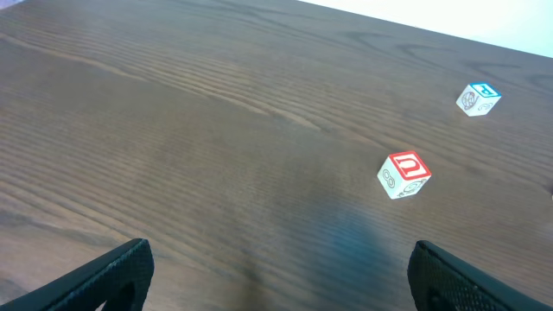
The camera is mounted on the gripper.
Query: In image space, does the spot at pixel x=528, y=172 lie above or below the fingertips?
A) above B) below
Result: A)
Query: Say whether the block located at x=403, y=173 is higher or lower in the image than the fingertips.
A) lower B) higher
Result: B)
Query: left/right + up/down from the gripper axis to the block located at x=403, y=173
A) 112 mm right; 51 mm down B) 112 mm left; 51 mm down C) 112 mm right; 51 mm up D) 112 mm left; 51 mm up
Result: A)
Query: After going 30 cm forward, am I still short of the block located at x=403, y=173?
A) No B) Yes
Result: A)
